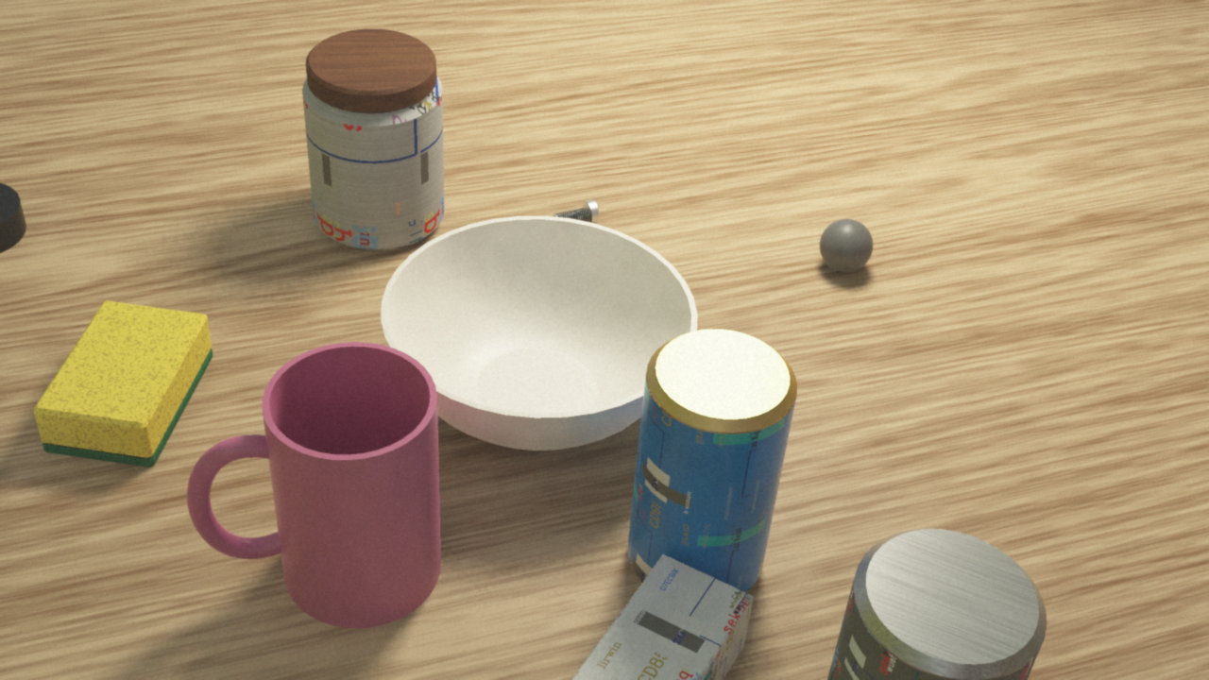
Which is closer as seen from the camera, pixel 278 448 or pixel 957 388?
pixel 278 448

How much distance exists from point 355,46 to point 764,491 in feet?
1.237

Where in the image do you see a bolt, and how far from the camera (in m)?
(583, 212), 0.898 m

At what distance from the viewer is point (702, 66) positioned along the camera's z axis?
1.066m

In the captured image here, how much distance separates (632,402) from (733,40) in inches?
19.06

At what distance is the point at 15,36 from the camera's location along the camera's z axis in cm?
104.0

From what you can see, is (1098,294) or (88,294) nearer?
(88,294)

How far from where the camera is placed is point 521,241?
812 mm

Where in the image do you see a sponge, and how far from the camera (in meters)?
(125, 384), 0.727 meters

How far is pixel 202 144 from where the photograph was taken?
0.949m

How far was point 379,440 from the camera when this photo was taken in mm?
678

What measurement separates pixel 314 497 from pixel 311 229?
317 millimetres

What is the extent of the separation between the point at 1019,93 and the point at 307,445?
2.102ft

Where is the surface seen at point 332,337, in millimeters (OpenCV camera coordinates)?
(-153, -1, 810)

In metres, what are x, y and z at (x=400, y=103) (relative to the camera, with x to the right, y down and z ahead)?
(-0.115, -0.133, 0.809)

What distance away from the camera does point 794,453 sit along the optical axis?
0.761 meters

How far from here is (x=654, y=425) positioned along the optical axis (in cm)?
62.1

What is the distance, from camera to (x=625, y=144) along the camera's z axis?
0.980m

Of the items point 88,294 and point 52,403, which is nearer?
point 52,403
